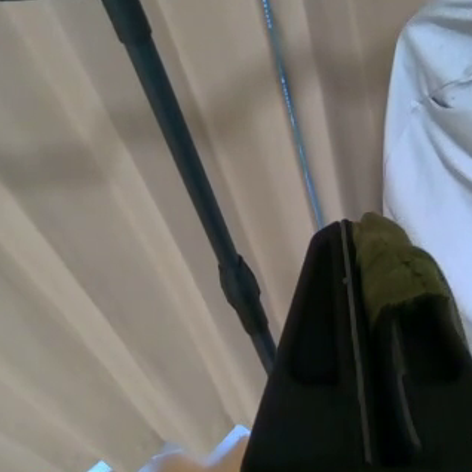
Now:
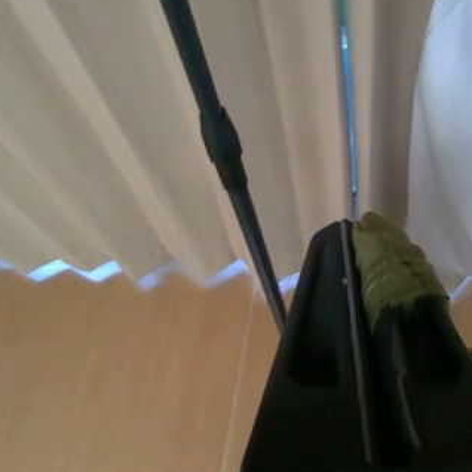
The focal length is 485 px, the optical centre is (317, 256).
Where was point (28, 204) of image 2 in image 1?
[8, 420]
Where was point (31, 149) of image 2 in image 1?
[14, 357]
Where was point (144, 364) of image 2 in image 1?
out of view
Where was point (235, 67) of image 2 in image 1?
hidden
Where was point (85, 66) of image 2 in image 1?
[71, 260]
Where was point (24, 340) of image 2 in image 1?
out of view
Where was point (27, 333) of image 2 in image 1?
out of view
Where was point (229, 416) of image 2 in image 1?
out of view
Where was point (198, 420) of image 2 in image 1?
out of view
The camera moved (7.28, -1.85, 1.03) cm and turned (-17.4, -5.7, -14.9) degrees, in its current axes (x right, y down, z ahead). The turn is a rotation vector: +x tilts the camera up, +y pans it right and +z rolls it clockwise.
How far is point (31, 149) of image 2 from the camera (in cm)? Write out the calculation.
Match in image 1: (14, 357)
Lens distortion: small
With the camera's turn undone = (14, 357) rotated by (17.4, 5.7, 14.9) degrees = (79, 137)
Disparity in x = 79 - 31 = 48 px
Pixels from centre = 79 - 317 = -238 px
Depth = (focal length · move right - pixels from centre · move ahead) / disparity = (485 · 7.28 - (-238) · 1.03) / 48 = (3530.8 - (-245.14)) / 48 = 3775.94 / 48 = 78.7 cm
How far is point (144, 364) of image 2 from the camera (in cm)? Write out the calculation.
Match in image 1: out of view, so can't triangulate
Depth by eye ≈ 119.2 cm
